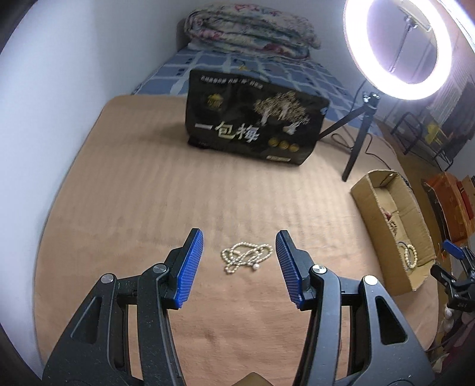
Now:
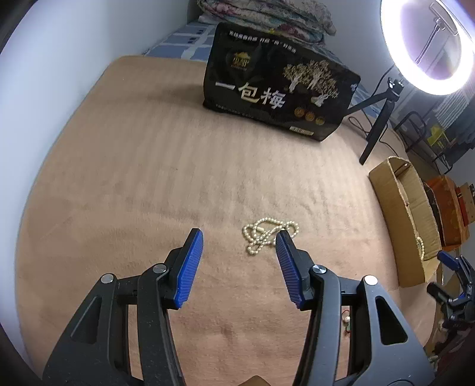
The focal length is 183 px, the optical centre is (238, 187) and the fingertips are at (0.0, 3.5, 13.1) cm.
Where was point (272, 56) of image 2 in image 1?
[241, 95]
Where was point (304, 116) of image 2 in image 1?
[278, 145]
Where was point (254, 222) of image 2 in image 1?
[231, 247]
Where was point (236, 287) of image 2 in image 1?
[216, 299]
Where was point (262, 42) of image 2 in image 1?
[231, 83]
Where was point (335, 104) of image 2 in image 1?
[307, 130]
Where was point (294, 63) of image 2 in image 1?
[262, 98]
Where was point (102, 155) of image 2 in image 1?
[105, 193]
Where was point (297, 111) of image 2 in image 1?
[271, 141]
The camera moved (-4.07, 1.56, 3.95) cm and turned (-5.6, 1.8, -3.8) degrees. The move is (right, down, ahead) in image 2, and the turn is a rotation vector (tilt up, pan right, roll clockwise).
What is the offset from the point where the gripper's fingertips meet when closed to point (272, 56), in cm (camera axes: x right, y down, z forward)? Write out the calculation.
Same point in image 1: (241, 95)
Lens distortion: too large to triangulate
Depth ≈ 21.0 cm
Right of the camera ≈ 4.9 cm
Down from the camera ≈ -18.7 cm
Offset = (right, down, depth) - fingertips = (4.9, -18.7, 21.0) - (0.0, 3.5, 13.1) = (4.9, -22.2, 7.9) cm
Is that point where the fingertips would close? no
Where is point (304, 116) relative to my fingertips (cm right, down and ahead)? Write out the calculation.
Same point in image 1: (278, 145)
Lens distortion: too large to triangulate
Depth ≈ 27.3 cm
Right of the camera ≈ 11.0 cm
Down from the camera ≈ -11.7 cm
Offset = (right, down, depth) - fingertips = (11.0, -11.7, 27.3) - (0.0, 3.5, 13.1) = (11.0, -15.2, 14.2) cm
Is that point where the fingertips would close? no
